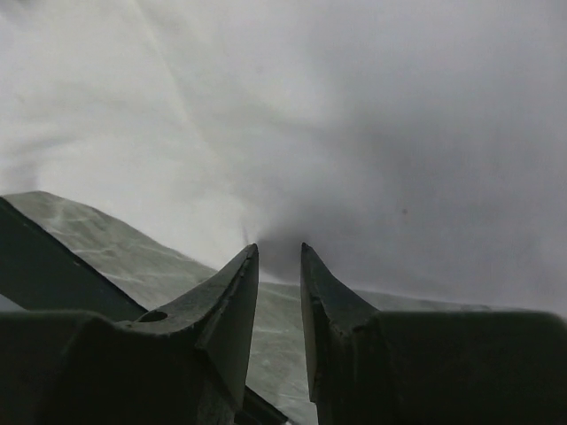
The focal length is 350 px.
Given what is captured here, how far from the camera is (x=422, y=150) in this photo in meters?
0.115

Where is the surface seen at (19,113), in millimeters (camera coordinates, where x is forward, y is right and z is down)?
(149, -117, -42)

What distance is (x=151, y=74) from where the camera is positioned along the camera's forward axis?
121mm

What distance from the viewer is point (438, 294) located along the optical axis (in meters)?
0.160

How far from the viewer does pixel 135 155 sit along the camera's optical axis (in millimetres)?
148

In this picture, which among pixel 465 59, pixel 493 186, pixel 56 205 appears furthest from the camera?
pixel 56 205

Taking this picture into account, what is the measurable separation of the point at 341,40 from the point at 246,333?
0.098 m

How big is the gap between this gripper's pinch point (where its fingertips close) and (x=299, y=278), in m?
0.033

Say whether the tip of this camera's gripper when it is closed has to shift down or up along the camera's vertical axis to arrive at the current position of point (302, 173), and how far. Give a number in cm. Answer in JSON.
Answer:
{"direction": "up", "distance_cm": 3.3}

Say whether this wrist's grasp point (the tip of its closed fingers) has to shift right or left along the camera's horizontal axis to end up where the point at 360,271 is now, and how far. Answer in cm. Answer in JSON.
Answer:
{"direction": "right", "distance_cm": 3.8}

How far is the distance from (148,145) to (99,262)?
0.365ft

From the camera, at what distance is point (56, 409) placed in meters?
0.031

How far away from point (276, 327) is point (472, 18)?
0.601ft

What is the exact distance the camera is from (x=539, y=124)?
10.1 centimetres

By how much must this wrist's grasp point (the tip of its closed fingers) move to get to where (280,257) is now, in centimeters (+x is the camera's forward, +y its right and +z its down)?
(2.0, 0.0, 0.4)

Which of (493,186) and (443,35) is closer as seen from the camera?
(443,35)

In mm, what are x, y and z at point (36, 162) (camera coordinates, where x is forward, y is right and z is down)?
(168, -124, -24)

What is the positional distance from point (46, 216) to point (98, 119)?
0.304 ft

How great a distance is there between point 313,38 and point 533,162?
7.9cm

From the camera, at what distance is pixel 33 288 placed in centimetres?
25.6

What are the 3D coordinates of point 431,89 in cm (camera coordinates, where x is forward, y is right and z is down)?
(10.2, 4.2, -3.6)

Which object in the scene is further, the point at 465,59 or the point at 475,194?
the point at 475,194

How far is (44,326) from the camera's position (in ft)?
0.109

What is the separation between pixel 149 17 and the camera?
0.108m

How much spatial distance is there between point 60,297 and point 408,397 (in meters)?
0.296

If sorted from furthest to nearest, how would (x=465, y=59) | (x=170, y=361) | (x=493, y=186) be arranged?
(x=493, y=186) > (x=465, y=59) > (x=170, y=361)
